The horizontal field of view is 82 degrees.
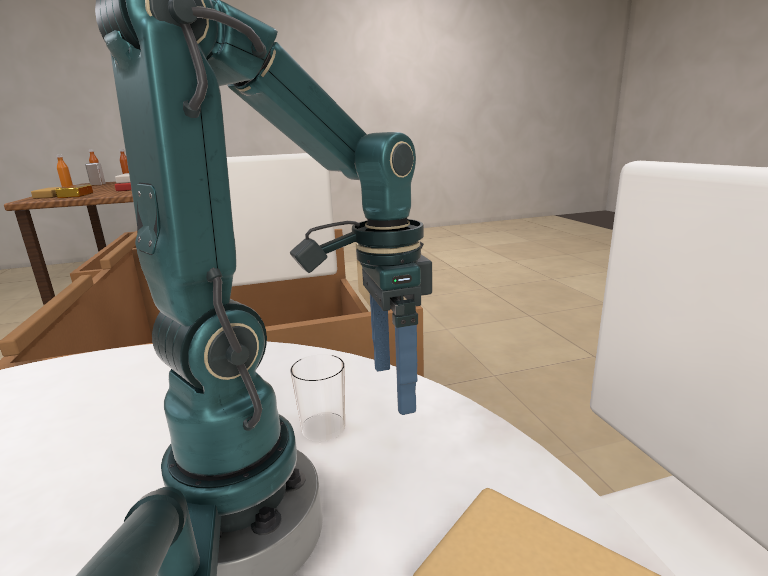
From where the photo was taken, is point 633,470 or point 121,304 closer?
point 633,470

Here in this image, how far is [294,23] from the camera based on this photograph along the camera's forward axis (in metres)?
4.271

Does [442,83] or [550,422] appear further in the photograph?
[442,83]

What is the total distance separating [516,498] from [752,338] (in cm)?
27.2

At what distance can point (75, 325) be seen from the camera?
50.21 inches

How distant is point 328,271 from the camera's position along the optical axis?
134.6 centimetres

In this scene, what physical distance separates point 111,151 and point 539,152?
15.219 feet

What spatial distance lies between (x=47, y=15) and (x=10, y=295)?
2.381 m

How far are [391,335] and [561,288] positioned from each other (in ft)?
7.688

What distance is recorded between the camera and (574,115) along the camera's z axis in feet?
17.658

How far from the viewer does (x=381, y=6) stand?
4.434 metres

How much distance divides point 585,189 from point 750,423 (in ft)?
19.504

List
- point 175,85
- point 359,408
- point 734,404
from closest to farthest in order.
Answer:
point 175,85, point 734,404, point 359,408

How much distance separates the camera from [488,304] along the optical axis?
2.897 metres

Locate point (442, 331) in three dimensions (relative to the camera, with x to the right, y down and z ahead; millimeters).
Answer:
(334, 248, 2533)

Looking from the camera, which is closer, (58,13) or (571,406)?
(571,406)

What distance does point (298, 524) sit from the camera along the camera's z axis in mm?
379

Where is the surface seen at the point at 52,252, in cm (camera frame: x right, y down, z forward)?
(-321.0, -34.4, 429.8)

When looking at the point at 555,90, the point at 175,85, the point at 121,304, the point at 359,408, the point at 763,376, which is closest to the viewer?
the point at 175,85

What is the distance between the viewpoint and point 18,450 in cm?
55.7

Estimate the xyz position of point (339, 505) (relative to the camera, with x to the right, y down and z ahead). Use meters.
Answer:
(-0.046, 0.223, 0.455)

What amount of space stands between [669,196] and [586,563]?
375 mm

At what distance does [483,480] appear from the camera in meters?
0.479
